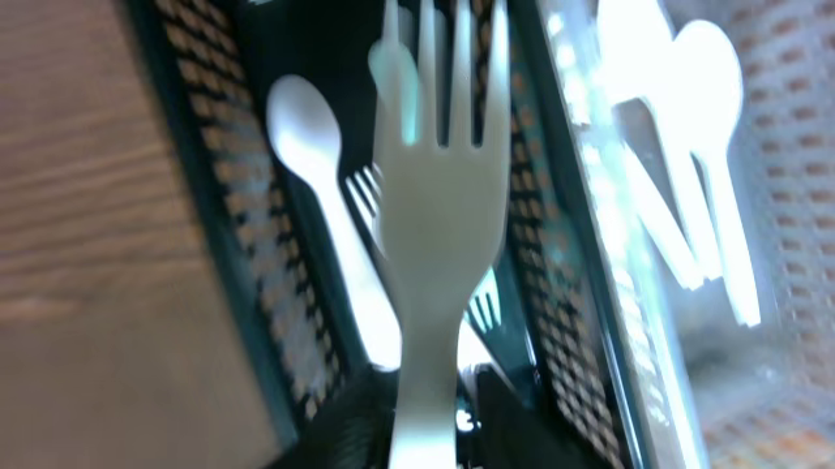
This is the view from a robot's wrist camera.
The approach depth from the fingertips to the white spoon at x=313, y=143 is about 5in.
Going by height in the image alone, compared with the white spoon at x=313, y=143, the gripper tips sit lower.
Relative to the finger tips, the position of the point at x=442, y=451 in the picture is lower.
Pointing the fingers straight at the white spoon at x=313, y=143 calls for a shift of 2in to the left and 1in up.
